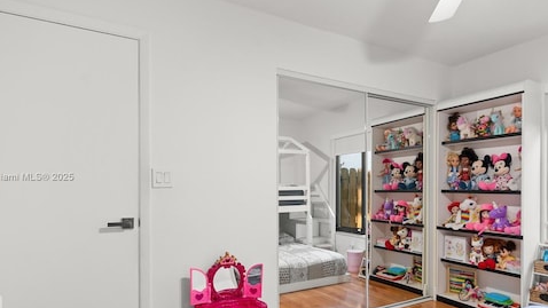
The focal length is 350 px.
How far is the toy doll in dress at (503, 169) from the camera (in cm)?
325.8
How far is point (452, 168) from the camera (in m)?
3.656
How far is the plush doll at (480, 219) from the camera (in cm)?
337.3
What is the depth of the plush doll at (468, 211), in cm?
350.2
